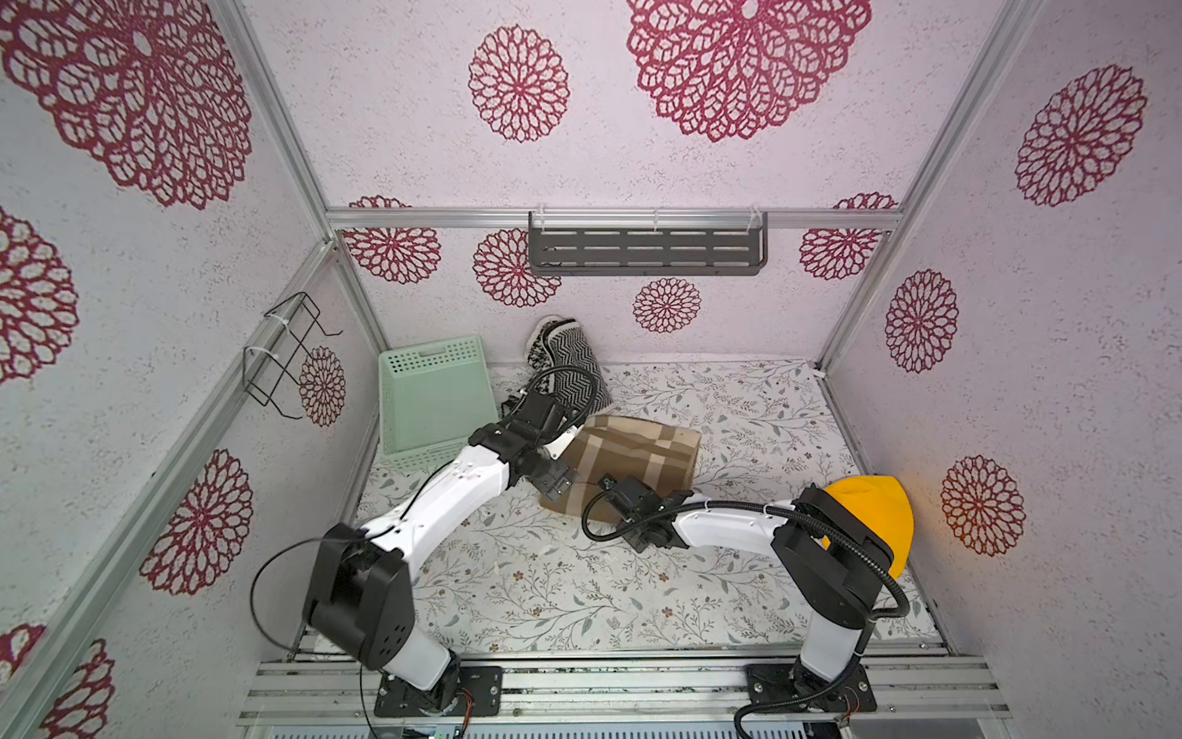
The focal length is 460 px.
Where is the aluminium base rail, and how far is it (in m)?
(284, 695), 0.768 m
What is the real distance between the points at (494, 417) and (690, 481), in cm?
45.9
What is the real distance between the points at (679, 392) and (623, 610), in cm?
56.5
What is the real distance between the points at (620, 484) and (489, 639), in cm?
37.3
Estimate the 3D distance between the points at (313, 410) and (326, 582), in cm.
60.9
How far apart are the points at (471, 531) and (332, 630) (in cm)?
48.6
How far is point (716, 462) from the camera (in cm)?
104.7
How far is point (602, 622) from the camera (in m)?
0.828
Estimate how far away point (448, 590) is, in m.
0.864
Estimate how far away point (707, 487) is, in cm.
100.5
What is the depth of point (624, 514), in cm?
75.6
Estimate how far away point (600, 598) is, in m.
0.853
